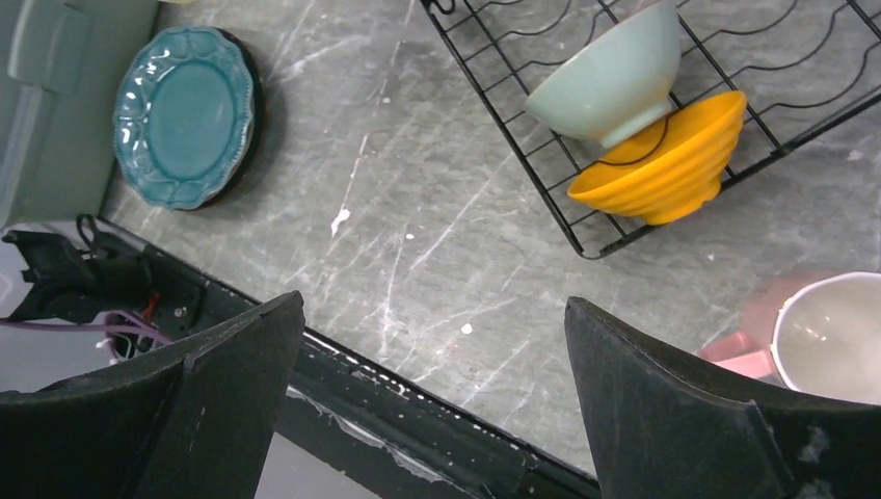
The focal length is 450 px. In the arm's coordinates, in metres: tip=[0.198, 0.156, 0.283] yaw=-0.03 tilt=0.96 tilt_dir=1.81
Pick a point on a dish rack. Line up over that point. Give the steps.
Dish rack: pixel (794, 52)
Spot straight below the gripper: (552, 280)
Error right in the image ≈ 0.188 m
Error up in the image ≈ 0.178 m
Image right, in the arm's axes = (cos(yaw), sin(yaw)) = (cos(-0.03), sin(-0.03)) = (1.000, -0.030)
Image up, in the arm's axes = (-sin(yaw), cos(yaw)) = (0.030, 1.000)
Move = error right × image right + error up × image up = 0.188 × (1.000, -0.030) + 0.178 × (0.030, 1.000) = (0.193, 0.172) m
New position = tip + move = (0.198, 0.156) + (0.193, 0.172) = (0.391, 0.328) m
Distance to move = √(0.193² + 0.172²) = 0.259 m
Already lined up (within 0.02 m)? 0.259 ≥ 0.02, so no
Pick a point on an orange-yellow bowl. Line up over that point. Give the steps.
Orange-yellow bowl: pixel (656, 189)
Spot straight below the gripper: (552, 280)
Error right in the image ≈ 0.079 m
Error up in the image ≈ 0.059 m
Image right, in the arm's axes = (cos(yaw), sin(yaw)) = (cos(-0.03), sin(-0.03)) = (1.000, -0.030)
Image up, in the arm's axes = (-sin(yaw), cos(yaw)) = (0.030, 1.000)
Move = error right × image right + error up × image up = 0.079 × (1.000, -0.030) + 0.059 × (0.030, 1.000) = (0.081, 0.057) m
New position = tip + move = (0.198, 0.156) + (0.081, 0.057) = (0.279, 0.213) m
Distance to move = √(0.081² + 0.057²) = 0.099 m
Already lined up (within 0.02 m)? 0.099 ≥ 0.02, so no
